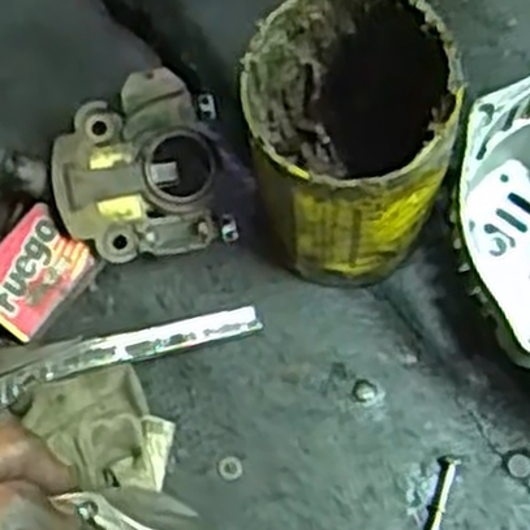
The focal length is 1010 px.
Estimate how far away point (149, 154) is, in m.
0.42
